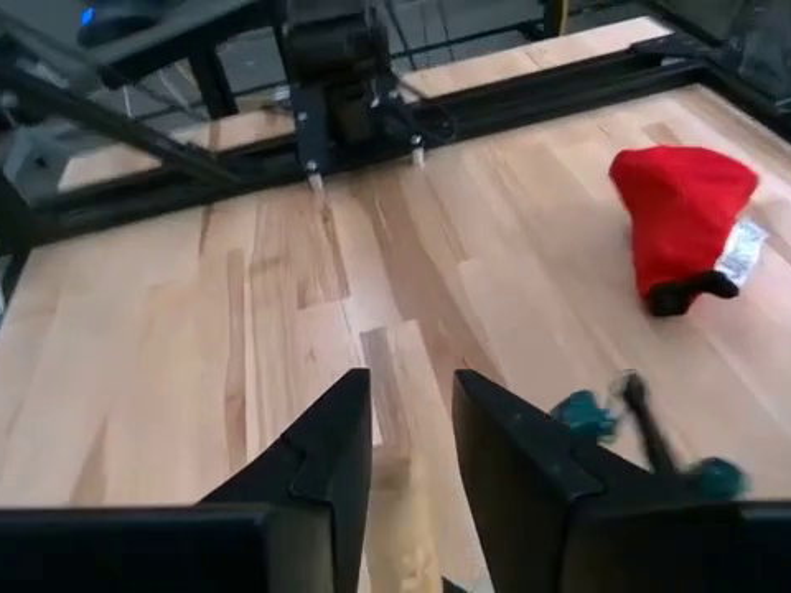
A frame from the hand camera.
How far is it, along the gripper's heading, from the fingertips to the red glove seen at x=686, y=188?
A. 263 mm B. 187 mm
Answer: A
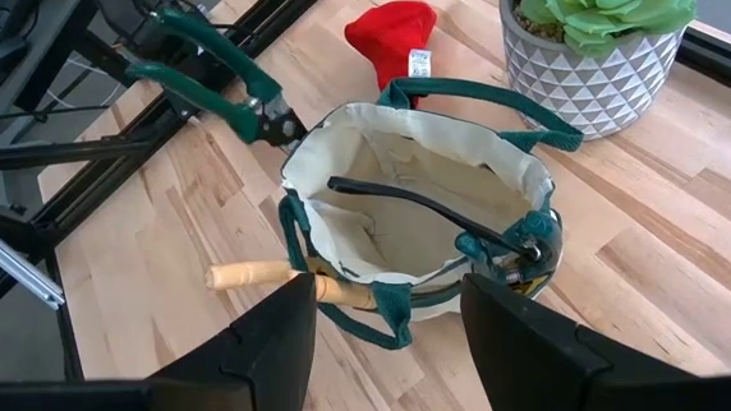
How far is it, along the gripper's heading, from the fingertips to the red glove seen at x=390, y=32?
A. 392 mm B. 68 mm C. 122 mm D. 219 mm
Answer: A
